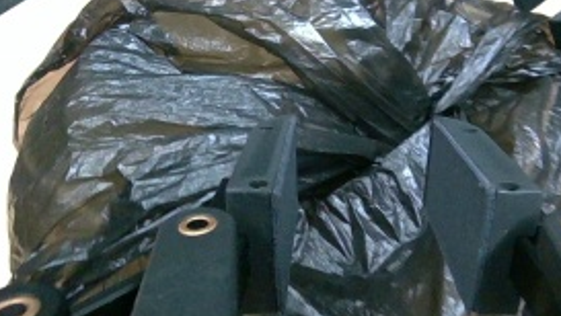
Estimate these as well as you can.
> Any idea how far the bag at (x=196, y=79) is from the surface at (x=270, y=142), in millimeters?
66
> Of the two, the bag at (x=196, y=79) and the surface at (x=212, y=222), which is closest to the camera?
surface at (x=212, y=222)
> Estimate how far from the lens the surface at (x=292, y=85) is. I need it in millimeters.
151
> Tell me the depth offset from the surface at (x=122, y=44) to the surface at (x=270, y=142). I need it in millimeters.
-66
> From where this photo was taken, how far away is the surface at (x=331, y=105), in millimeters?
151
